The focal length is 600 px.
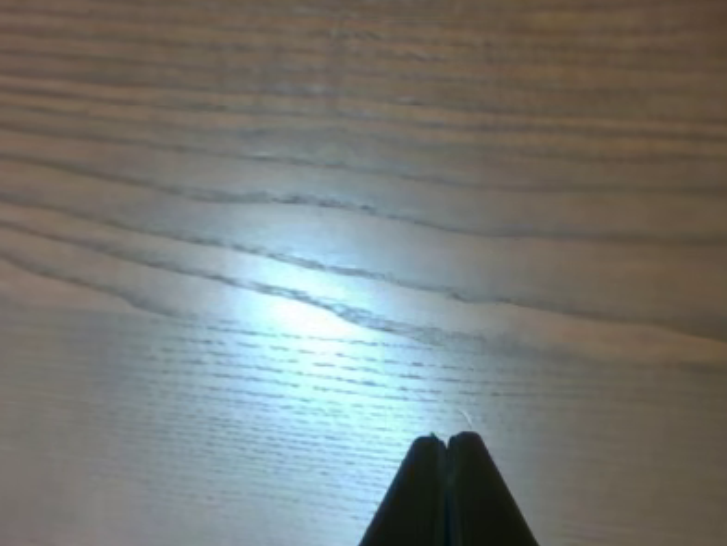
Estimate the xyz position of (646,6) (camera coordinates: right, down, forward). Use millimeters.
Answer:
(83, -79, 165)

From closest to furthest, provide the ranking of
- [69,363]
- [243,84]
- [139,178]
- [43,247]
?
[243,84]
[139,178]
[43,247]
[69,363]

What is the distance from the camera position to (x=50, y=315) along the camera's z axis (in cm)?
26.6

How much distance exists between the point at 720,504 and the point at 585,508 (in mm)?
54

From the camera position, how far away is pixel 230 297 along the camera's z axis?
241mm

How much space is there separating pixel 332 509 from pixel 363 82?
187 mm

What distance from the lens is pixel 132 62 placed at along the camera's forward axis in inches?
8.36

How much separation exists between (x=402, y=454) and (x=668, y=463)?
0.11 m

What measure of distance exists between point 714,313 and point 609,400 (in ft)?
0.17

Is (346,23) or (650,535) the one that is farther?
(650,535)

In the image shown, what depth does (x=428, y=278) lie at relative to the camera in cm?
21.8

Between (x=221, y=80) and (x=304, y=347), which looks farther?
(x=304, y=347)

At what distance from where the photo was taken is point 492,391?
0.23 meters

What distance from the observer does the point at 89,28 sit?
0.693 ft

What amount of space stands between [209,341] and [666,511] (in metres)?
0.20

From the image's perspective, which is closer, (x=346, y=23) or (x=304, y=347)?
(x=346, y=23)

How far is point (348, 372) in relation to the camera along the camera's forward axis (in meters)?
0.24

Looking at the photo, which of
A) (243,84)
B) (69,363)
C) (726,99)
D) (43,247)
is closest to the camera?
(726,99)

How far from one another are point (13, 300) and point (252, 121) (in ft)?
0.45

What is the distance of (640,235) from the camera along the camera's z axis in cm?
19.2

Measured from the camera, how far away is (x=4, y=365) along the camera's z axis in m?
0.28

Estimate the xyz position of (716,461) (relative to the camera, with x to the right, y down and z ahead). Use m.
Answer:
(0.138, 0.074, 0.220)

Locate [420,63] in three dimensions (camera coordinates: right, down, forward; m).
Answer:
(0.019, -0.066, 0.188)
